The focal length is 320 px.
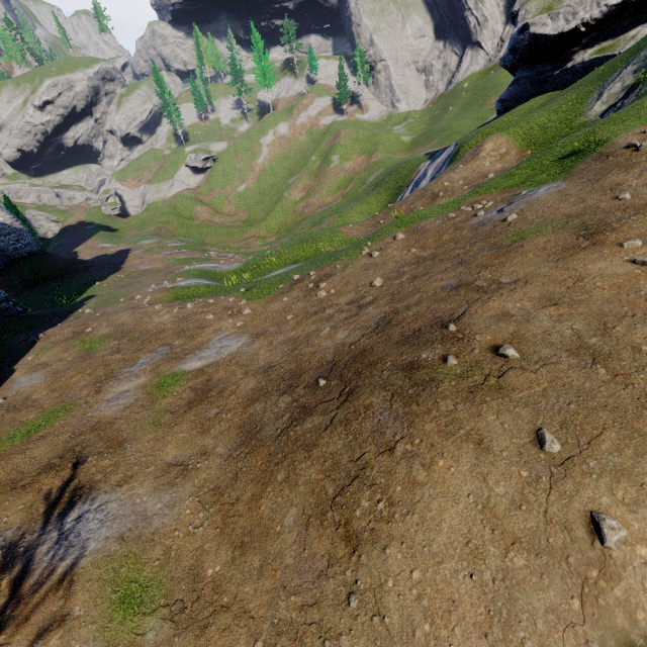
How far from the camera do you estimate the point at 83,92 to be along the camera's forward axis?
73.1 meters

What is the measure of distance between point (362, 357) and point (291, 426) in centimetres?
177

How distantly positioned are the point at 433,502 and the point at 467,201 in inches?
433

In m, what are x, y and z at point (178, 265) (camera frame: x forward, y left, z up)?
(27.27, 12.23, 4.90)

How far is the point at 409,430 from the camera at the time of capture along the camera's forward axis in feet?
13.5

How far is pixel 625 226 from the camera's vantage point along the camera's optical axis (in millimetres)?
6203

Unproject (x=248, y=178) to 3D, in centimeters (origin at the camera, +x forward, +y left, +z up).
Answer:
(6762, 1574, 3033)

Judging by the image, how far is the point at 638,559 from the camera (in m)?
2.74

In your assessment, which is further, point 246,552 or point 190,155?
point 190,155

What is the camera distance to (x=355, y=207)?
42219mm

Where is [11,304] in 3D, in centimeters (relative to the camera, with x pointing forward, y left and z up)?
(1708, 1646, 99)

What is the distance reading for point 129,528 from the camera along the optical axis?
526 centimetres

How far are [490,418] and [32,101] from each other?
103961 millimetres

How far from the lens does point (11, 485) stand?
6496 mm

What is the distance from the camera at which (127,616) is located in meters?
4.28

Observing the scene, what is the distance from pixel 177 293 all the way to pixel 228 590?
1399 cm

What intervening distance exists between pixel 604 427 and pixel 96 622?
6624mm

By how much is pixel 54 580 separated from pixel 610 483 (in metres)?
7.30

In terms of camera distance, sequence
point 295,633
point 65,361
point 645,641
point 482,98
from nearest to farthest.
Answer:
point 645,641 < point 295,633 < point 65,361 < point 482,98

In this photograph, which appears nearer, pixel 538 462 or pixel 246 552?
pixel 538 462

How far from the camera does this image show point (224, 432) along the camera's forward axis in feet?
21.2

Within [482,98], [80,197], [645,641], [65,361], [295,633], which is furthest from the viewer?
[80,197]

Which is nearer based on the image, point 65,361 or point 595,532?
point 595,532
